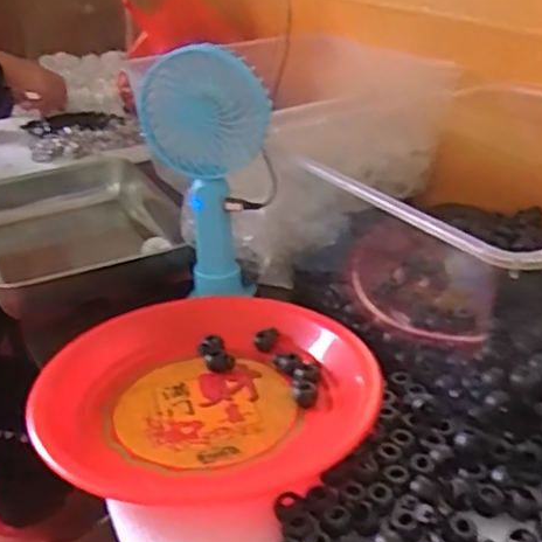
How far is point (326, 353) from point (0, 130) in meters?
0.719

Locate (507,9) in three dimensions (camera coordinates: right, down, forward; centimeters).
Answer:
(22.8, -25.2, 68.2)

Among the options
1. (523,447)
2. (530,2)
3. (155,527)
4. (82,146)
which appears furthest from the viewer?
(82,146)

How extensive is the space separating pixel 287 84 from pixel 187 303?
0.436m

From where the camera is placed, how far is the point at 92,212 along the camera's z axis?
2.680 ft

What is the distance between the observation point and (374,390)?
470 mm

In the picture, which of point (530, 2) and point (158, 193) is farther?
point (158, 193)

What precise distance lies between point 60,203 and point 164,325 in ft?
0.995

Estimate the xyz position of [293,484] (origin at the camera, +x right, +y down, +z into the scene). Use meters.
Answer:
(0.013, 0.119, 0.399)

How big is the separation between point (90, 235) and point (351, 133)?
32.8 cm

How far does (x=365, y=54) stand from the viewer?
34.40 inches

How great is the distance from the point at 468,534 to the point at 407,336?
16.3cm

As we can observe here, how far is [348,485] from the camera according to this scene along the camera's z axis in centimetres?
41.3

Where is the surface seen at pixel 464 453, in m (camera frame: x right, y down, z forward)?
(0.114, 0.108, 0.424)

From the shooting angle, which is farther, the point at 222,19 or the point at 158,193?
the point at 222,19

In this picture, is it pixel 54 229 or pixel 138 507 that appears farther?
pixel 54 229

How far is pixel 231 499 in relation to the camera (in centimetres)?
38.8

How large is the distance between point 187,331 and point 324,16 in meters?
0.514

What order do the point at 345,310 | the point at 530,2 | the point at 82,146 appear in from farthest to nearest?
the point at 82,146, the point at 530,2, the point at 345,310

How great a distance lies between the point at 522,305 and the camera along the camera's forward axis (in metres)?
0.547

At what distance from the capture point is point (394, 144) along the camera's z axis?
749mm

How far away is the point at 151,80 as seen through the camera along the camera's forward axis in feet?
1.782

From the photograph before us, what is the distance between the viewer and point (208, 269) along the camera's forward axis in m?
0.630
